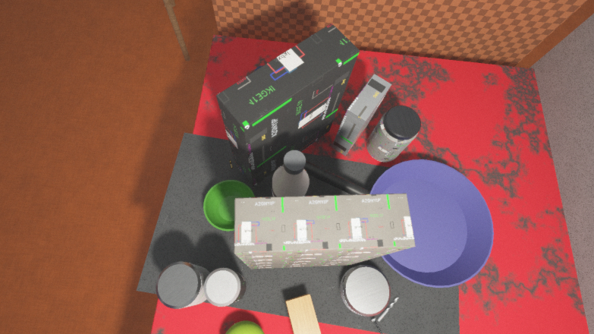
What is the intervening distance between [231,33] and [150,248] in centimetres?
58.7

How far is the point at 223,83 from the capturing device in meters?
0.75

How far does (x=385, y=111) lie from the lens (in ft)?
2.49

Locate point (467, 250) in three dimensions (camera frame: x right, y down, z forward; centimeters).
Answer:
(32.7, 16.0, 65.2)

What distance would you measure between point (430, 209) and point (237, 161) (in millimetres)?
399

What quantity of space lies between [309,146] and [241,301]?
1.089ft

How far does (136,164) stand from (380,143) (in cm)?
123.8

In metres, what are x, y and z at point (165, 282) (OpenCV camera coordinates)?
(-0.195, 0.170, 0.489)

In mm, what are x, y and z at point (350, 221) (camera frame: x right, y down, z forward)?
(56, 56, 350)

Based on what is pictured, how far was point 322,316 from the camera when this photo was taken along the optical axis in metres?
0.60

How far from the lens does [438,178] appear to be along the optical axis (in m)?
0.69

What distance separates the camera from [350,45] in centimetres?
48.0

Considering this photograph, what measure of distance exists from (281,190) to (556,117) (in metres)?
0.66

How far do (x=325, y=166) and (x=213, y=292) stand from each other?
33.8 centimetres

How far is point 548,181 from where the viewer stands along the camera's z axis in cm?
73.0

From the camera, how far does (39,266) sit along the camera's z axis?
52.41 inches

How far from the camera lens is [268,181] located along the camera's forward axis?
2.230ft

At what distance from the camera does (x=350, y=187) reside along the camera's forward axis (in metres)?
0.63
